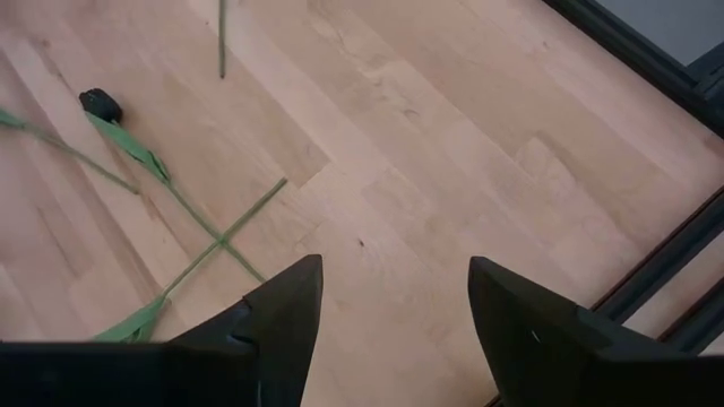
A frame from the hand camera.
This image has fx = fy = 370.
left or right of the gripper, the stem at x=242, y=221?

left

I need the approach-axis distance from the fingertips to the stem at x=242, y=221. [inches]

about 11.0 inches

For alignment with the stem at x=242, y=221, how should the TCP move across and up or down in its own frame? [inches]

left: 5.7 inches, down: 4.0 inches

